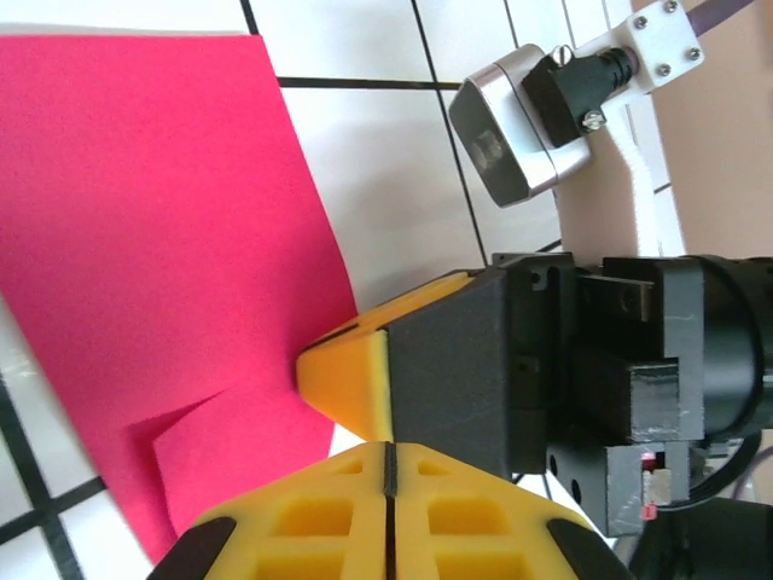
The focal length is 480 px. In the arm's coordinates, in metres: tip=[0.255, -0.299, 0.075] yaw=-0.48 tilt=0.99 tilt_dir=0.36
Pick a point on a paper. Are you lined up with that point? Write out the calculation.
Paper: pixel (173, 268)
Where the gripper would land if lowered straight down: (228, 442)
Offset right in the image ~ -0.022 m
Offset up in the image ~ 0.048 m
Image right, in the arm's axes = (cos(yaw), sin(yaw)) = (cos(-0.48), sin(-0.48)) = (0.887, -0.462)
Image up, in the arm's axes = (-sin(yaw), cos(yaw)) = (0.462, 0.887)
Move = offset right * image right + offset up * image up = -0.022 * (0.887, -0.462) + 0.048 * (0.462, 0.887) = (0.003, 0.053) m
New position = tip + move = (0.255, -0.299) + (0.003, 0.053) = (0.258, -0.246) m
Distance to move = sqrt(0.003**2 + 0.053**2) = 0.053 m
Lined up (within 0.02 m)? 0.053 >= 0.02, so no
